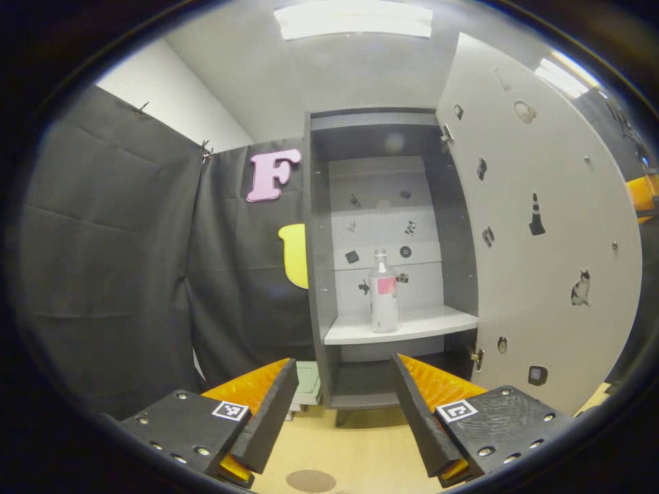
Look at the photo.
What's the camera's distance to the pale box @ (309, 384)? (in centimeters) 60.1 cm.
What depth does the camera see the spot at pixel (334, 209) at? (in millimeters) Depth: 839 mm.
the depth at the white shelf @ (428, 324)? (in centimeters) 49.2 cm or so.
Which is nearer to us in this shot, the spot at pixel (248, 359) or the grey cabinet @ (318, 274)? The nearer one is the grey cabinet @ (318, 274).
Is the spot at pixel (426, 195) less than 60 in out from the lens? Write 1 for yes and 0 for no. 1
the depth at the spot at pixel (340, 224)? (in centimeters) It's 82.5 cm away.
